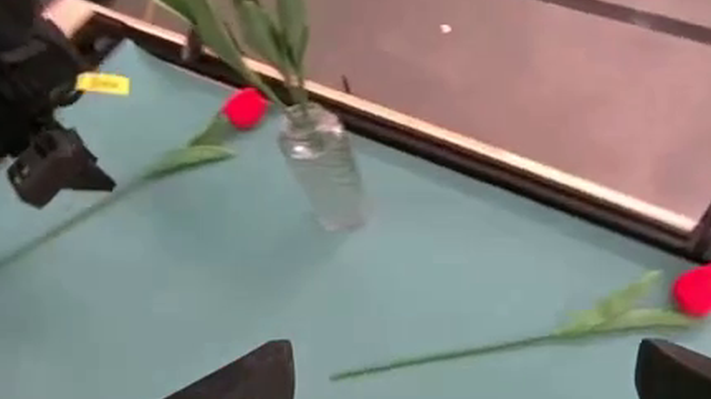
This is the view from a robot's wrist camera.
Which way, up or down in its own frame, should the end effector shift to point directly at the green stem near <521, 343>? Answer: Down
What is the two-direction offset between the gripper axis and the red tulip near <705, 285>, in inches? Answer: 8.4 inches to the right, 4.2 inches down
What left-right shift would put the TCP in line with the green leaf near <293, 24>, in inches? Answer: 3.6 inches to the left
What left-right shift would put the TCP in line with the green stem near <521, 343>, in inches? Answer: 2.7 inches to the right
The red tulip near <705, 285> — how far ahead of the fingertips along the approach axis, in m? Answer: Approx. 0.304 meters
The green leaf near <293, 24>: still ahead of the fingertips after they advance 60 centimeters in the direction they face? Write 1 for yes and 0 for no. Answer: 0
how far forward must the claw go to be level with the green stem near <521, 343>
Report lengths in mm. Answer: Approx. 309 millimeters
